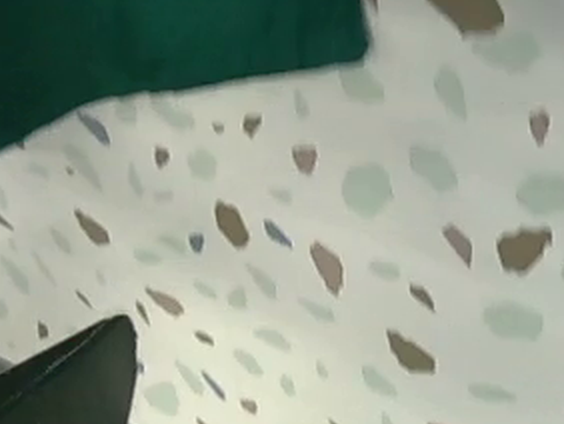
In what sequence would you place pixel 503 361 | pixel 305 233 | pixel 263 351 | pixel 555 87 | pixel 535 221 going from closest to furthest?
pixel 555 87
pixel 535 221
pixel 503 361
pixel 305 233
pixel 263 351

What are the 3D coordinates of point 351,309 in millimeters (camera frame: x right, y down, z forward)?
(24, 33, 270)

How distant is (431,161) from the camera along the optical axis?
214 mm

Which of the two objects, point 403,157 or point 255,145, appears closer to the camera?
point 403,157

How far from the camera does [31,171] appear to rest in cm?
34.7

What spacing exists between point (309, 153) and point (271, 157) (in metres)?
0.016

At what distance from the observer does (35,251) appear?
0.389 m

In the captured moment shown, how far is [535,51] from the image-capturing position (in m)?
0.178

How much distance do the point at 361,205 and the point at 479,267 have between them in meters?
0.041

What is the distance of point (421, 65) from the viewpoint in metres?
0.199

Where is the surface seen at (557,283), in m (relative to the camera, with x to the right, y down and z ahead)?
(0.076, 0.020, 0.210)

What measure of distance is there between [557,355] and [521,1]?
106 millimetres

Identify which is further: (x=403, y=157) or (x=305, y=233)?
(x=305, y=233)

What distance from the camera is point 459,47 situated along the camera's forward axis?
19.0cm

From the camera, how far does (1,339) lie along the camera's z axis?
1.575 ft

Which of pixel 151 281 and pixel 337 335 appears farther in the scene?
pixel 151 281

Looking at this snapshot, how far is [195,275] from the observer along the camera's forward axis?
0.316m

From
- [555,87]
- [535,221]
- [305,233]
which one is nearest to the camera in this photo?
[555,87]

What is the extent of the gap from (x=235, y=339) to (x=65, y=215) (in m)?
0.094

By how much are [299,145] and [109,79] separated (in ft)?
0.248

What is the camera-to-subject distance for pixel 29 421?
0.349ft

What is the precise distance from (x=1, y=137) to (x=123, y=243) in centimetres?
6.8

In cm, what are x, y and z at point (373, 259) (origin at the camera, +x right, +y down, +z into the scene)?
(2.9, 1.5, 24.9)
